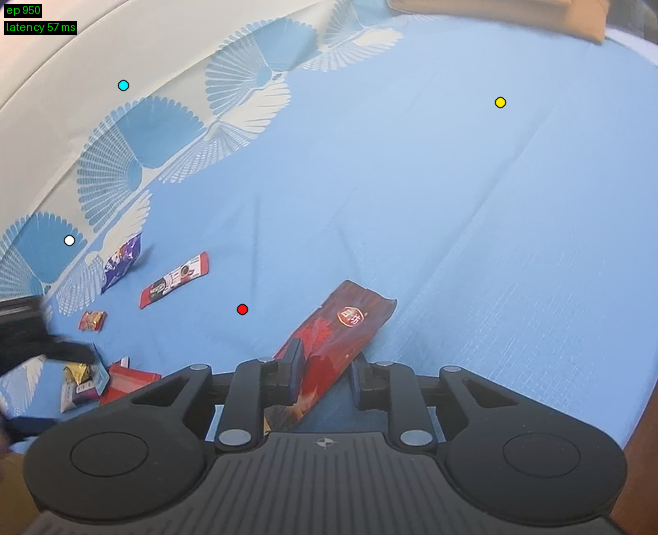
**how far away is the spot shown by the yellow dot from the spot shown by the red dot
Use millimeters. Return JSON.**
{"result_mm": 306}

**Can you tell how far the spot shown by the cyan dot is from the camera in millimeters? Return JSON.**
{"result_mm": 368}

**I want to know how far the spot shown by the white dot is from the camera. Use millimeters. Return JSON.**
{"result_mm": 405}

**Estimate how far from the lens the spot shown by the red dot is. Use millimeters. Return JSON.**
{"result_mm": 216}

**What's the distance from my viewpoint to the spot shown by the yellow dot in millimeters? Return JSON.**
{"result_mm": 234}

